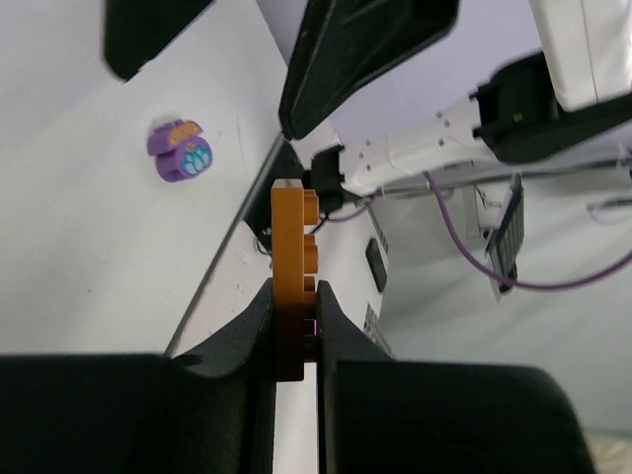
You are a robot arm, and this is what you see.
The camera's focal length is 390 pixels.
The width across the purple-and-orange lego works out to 5.9cm.
